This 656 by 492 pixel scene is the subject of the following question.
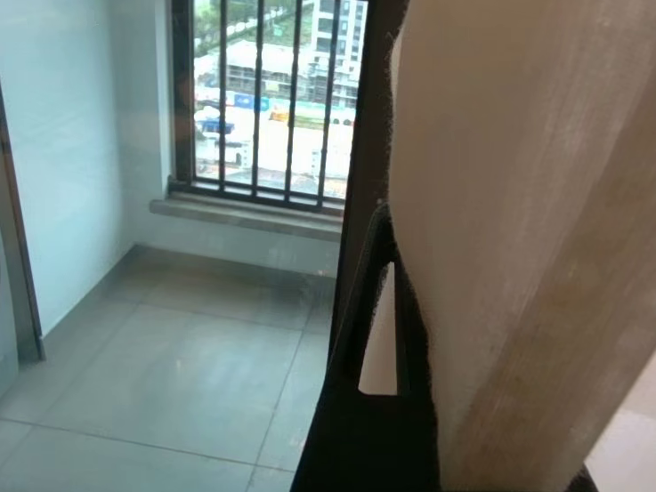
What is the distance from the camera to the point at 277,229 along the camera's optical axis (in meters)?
2.235

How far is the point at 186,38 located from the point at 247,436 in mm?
1365

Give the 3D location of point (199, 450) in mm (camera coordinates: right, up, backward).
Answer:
(-340, -551, -1577)

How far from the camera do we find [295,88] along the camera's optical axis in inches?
82.27

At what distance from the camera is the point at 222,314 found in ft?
6.879

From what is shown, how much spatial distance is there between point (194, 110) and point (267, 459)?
4.223 ft

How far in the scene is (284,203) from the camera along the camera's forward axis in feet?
7.530

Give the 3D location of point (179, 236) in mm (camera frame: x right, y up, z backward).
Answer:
(-577, 37, -2304)

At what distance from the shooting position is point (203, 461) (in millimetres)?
1549

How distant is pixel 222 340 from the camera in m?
1.981

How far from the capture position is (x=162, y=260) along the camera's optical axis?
234.8cm

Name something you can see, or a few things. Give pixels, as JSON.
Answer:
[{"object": "sheer curtain", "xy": [564, 207]}]

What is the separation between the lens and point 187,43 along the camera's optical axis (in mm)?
2067
